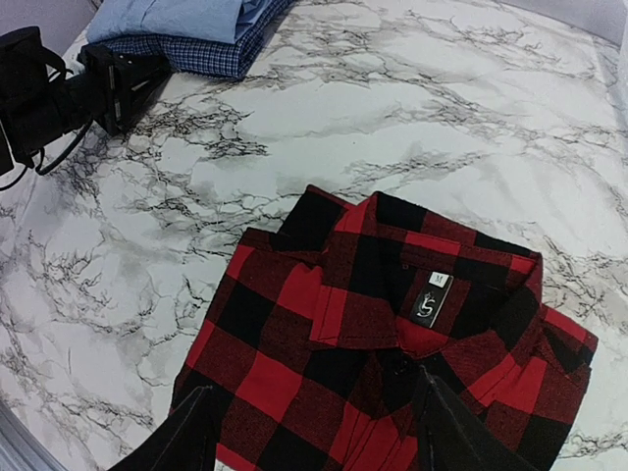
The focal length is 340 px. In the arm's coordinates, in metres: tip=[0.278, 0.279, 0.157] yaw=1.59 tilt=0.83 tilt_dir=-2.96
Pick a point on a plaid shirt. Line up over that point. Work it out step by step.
Plaid shirt: pixel (308, 350)
Where the gripper would land: (340, 378)
Error right in the image ≈ -0.021 m
Error up in the image ≈ 0.018 m
Image right, in the arm's axes = (cos(yaw), sin(yaw)) = (cos(1.59), sin(1.59)) = (-0.019, 1.000)
Image up, in the arm's axes = (-sin(yaw), cos(yaw)) = (-1.000, -0.019)
Move = error right * image right + error up * image up = -0.021 * (-0.019, 1.000) + 0.018 * (-1.000, -0.019) = (-0.018, -0.021) m
Target = tip + move = (0.278, 0.279) + (-0.018, -0.021) = (0.260, 0.258) m
Length of the move = sqrt((-0.018)^2 + (-0.021)^2) = 0.028 m
Lined up already (within 0.02 m)? 0.028 >= 0.02, so no
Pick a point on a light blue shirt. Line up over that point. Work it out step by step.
Light blue shirt: pixel (210, 20)
Where the gripper would land: (340, 378)
Error right in the image ≈ -0.110 m
Error up in the image ≈ 0.324 m
Image right, in the arm's axes = (cos(yaw), sin(yaw)) = (cos(1.59), sin(1.59)) = (-0.019, 1.000)
Image up, in the arm's axes = (-sin(yaw), cos(yaw)) = (-1.000, -0.019)
Move = error right * image right + error up * image up = -0.110 * (-0.019, 1.000) + 0.324 * (-1.000, -0.019) = (-0.322, -0.116) m
Target = tip + move = (0.278, 0.279) + (-0.322, -0.116) = (-0.044, 0.163) m
Length of the move = sqrt((-0.322)^2 + (-0.116)^2) = 0.342 m
Lined up already (within 0.02 m)? 0.342 >= 0.02, so no
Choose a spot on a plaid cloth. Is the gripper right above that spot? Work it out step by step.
Plaid cloth: pixel (197, 56)
Where the gripper would land: (340, 378)
Error right in the image ≈ -0.139 m
Error up in the image ≈ 0.314 m
Image right, in the arm's axes = (cos(yaw), sin(yaw)) = (cos(1.59), sin(1.59)) = (-0.019, 1.000)
Image up, in the arm's axes = (-sin(yaw), cos(yaw)) = (-1.000, -0.019)
Move = error right * image right + error up * image up = -0.139 * (-0.019, 1.000) + 0.314 * (-1.000, -0.019) = (-0.311, -0.145) m
Target = tip + move = (0.278, 0.279) + (-0.311, -0.145) = (-0.033, 0.134) m
Length of the move = sqrt((-0.311)^2 + (-0.145)^2) = 0.343 m
Lined up (within 0.02 m)? 0.343 >= 0.02, so no
